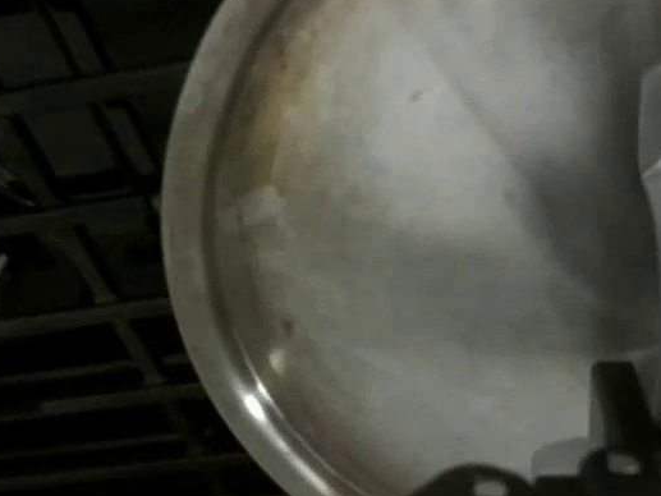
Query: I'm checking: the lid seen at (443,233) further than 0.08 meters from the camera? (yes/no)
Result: Yes.
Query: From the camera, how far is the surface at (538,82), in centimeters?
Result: The camera is 16.1 centimeters from the surface at (538,82).
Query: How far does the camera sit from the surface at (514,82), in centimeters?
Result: Depth: 16.2 centimeters.
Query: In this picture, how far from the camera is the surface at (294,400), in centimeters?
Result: I'd say 20.4 centimeters.
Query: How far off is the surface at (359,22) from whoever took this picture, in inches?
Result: 6.5 inches, roughly.
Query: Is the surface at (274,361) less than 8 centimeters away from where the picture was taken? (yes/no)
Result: No.
